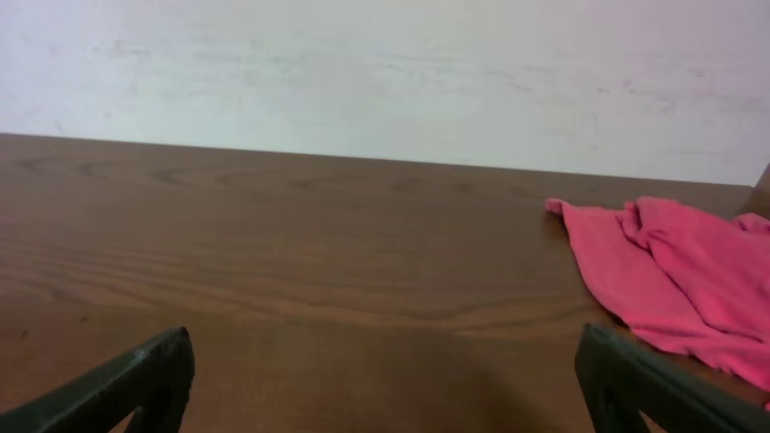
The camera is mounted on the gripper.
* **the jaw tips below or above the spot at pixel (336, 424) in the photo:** above
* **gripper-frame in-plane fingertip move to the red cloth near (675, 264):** right: 12.1 inches, then down: 5.7 inches
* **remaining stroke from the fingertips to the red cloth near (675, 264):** 11.0 inches
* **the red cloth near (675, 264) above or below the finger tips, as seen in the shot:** above
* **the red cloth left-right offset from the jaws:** right: 12.1 inches
